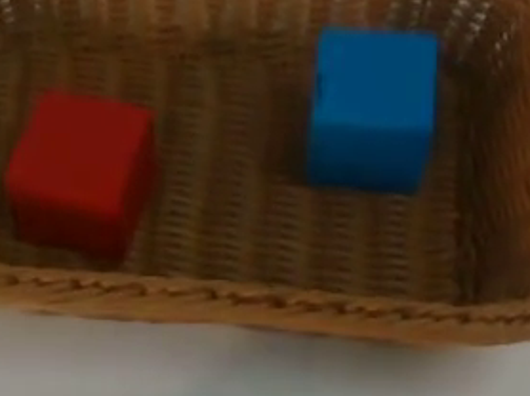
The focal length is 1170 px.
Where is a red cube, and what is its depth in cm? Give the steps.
Position in the image: (82, 164)
Endpoints: (64, 246), (97, 97)
Apparent size = sqrt((97 - 64)^2 + (246 - 97)^2) = 153 px
Physical size ≈ 6.5 cm
Depth = focal length * physical size / apparent size = 1170 * 6.5 / 153 = 49.7 cm
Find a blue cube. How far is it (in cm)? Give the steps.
Position in the image: (374, 88)
Endpoints: (366, 190), (379, 30)
Apparent size = sqrt((379 - 366)^2 + (190 - 30)^2) = 161 px
Physical size ≈ 6.9 cm
Depth = focal length * physical size / apparent size = 1170 * 6.9 / 161 = 50.1 cm
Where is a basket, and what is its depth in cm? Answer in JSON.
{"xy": [183, 21], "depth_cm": 55.8}
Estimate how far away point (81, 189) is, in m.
0.47
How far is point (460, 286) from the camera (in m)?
0.49
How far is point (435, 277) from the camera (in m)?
0.49
